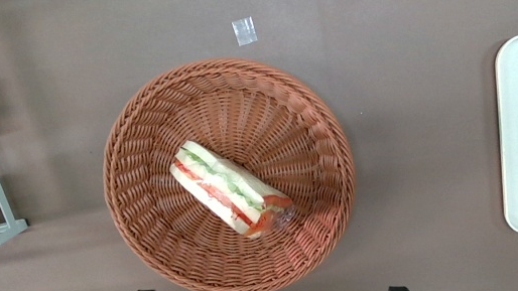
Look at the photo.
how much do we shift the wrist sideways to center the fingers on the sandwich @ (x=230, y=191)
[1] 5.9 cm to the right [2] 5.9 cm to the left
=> 2
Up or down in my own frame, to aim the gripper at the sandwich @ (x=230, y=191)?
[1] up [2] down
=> 2
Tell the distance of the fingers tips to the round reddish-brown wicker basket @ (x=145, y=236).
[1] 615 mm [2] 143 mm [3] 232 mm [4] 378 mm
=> 4
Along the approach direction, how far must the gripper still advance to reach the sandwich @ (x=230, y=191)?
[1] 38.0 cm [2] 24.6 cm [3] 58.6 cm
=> 2
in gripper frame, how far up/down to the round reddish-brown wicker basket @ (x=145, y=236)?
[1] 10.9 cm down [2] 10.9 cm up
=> 1
